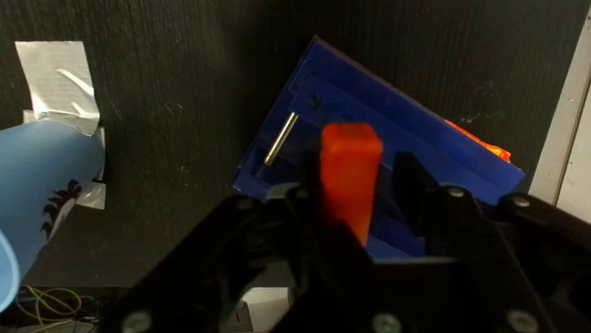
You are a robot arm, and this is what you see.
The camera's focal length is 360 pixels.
The additional distance from the camera to the spot at pixel (535,74), beyond the spot at pixel (503,274), is 6.9 inches.
The additional distance from the camera to the spot at pixel (548,61), beyond the spot at pixel (376,321), is 7.2 inches.
The image puts the spot at pixel (206,161) at a depth of 10.9 inches.
From the lens, the spot at pixel (165,27) is about 9.5 inches away.
The depth at the spot at pixel (539,75) is 10.0 inches.
The 3D distance between the spot at pixel (539,75) and the spot at pixel (165,27) comes to 10.2 inches.
